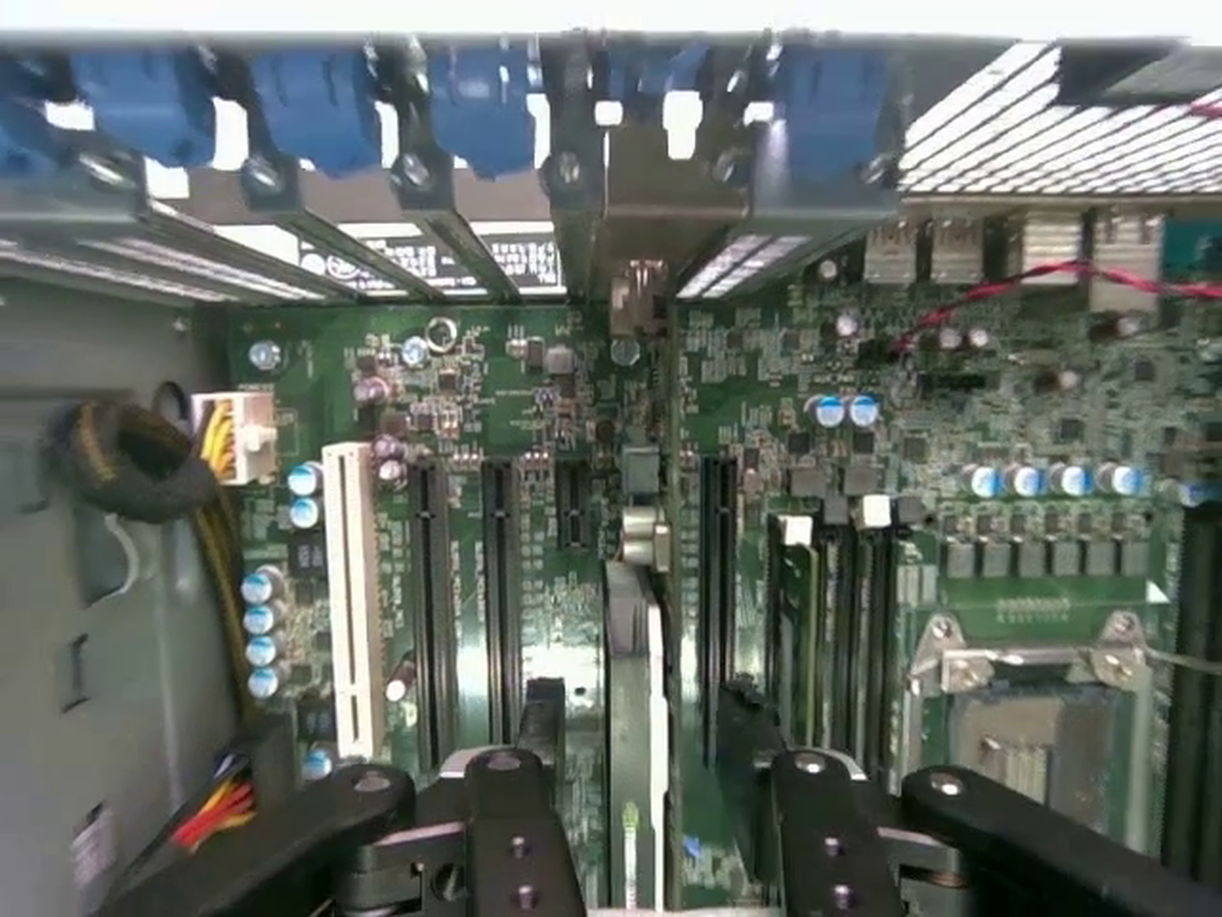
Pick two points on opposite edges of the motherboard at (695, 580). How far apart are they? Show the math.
Actual span ≈ 27.2 cm
Edges: (250, 636), (1180, 520)
Span in pixels = √((1180 − 250)² + (636 − 520)²) = 937 px
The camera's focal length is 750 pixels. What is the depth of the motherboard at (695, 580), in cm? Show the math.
Distance from the camera = focal length × actual span ÷ span in pixels = 750 × 27.2 ÷ 937 = 21.8 cm
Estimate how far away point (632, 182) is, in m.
0.101
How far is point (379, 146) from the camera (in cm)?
9.4
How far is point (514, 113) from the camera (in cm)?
8.9
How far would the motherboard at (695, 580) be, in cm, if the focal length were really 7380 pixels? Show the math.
Distance from the camera = focal length × actual span ÷ span in pixels = 7380 × 27.2 ÷ 937 = 214.2 cm
